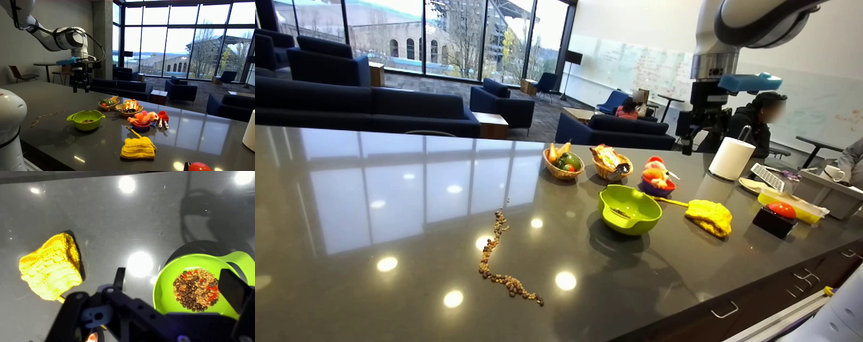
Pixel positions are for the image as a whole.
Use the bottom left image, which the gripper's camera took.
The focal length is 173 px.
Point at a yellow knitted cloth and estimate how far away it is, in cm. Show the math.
Position in the image: (51, 268)
Opposite edges: (30, 288), (79, 255)
Size in the image = √((79 − 30)² + (288 − 255)²) = 59 px
True size ≈ 16.7 cm
Depth = focal length × true size / size in the image = 173 × 16.7 / 59 = 49.0 cm
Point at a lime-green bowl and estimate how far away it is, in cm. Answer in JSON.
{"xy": [162, 294], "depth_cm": 42.9}
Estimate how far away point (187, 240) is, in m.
0.437
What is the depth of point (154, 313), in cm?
8.6
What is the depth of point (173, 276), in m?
0.437
